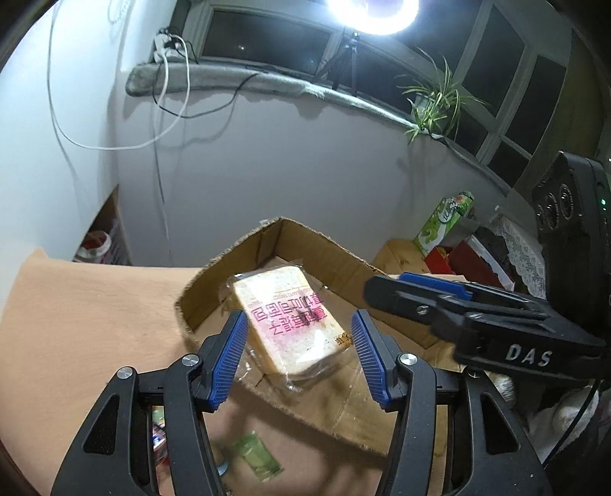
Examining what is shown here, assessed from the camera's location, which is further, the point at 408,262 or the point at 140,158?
the point at 408,262

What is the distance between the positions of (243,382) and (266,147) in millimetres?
547

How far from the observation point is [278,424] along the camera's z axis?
167 millimetres

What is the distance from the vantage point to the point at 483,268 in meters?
0.657

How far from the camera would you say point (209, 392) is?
61 millimetres

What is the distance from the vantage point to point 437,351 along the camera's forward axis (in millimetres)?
238

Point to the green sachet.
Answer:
(257, 456)

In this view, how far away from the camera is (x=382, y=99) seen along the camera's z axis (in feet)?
3.750

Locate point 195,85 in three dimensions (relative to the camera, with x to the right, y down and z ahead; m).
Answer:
(-0.235, -0.373, 0.384)

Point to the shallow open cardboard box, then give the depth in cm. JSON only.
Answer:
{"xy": [334, 248], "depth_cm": 26.0}

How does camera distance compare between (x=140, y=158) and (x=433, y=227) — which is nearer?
(x=140, y=158)

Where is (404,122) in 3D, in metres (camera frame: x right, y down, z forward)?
(0.293, -0.372, 0.545)

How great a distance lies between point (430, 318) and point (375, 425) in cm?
16.7

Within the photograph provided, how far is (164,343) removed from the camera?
0.183 meters

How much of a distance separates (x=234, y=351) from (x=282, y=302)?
12.0 centimetres

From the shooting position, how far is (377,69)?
99.4 cm

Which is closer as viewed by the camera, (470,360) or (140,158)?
(470,360)

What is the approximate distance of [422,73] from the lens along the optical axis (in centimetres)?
100.3

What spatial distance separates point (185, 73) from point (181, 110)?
0.310 feet
